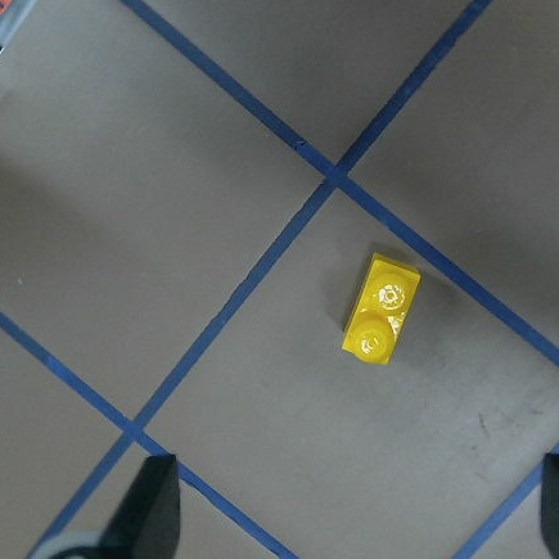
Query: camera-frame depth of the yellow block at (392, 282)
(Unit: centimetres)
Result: 36.2 cm
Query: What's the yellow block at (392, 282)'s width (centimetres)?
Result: 3.1 cm
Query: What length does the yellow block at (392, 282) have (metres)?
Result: 0.065 m
